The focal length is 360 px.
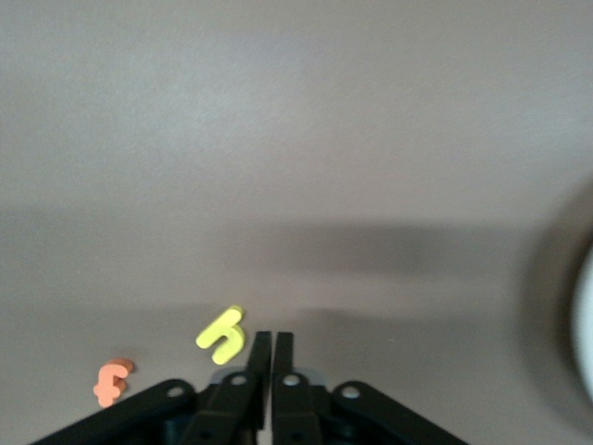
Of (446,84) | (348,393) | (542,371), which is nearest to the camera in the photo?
(348,393)

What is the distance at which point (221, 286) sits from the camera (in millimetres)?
221

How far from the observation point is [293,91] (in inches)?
8.08

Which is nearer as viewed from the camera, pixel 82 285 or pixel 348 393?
pixel 348 393

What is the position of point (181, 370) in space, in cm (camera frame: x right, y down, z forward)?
(-7.6, 9.4, 22.9)

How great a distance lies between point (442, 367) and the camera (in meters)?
0.226

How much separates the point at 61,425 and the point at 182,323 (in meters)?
0.110

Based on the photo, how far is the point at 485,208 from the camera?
21.2 centimetres

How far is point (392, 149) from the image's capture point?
8.22 inches

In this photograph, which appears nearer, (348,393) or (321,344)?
(348,393)

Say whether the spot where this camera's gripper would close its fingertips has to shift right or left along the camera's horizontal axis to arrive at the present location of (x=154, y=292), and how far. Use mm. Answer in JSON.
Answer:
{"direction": "left", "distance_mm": 79}

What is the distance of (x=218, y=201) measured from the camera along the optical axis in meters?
0.214

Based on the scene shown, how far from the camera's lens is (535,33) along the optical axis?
199 mm

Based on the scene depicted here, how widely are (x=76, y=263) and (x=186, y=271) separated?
6.9cm

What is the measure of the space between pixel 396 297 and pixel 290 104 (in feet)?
0.432

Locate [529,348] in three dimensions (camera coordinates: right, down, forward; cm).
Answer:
(14.4, 7.8, 22.2)

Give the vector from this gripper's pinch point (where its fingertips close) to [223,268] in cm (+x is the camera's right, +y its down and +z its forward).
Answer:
(-3.5, -3.3, 5.6)

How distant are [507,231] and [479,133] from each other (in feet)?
0.199

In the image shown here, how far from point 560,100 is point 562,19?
4.3cm

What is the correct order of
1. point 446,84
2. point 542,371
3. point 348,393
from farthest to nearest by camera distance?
point 542,371 → point 446,84 → point 348,393

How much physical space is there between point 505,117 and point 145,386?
27.6 centimetres

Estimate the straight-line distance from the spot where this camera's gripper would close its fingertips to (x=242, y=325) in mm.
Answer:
65

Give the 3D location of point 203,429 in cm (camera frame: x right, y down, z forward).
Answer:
(-2.4, 5.1, 8.9)

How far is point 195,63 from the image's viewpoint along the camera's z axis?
20.4 cm

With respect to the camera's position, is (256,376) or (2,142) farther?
(2,142)

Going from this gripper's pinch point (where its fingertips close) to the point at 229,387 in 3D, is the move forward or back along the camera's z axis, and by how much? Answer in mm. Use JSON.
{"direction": "back", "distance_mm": 50}

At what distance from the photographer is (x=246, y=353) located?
225 millimetres
